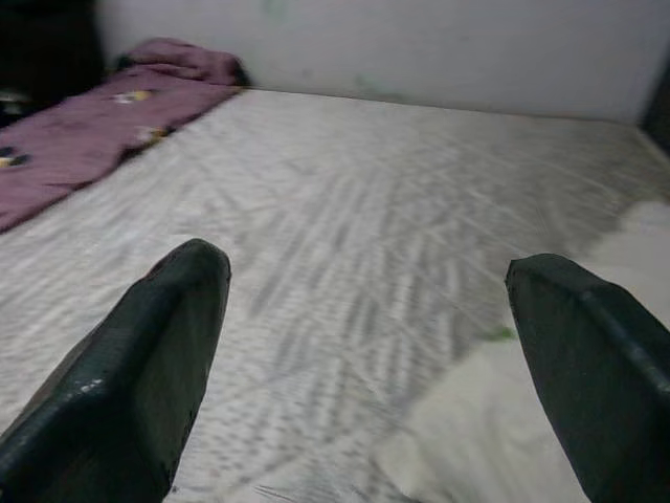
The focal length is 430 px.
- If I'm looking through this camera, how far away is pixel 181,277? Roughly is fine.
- roughly 8 centimeters
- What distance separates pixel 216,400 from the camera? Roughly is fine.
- roughly 50 centimeters
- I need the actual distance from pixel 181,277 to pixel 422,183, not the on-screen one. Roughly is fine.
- roughly 91 centimeters
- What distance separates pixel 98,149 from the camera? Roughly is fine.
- roughly 103 centimeters
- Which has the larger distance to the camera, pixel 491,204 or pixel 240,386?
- pixel 491,204
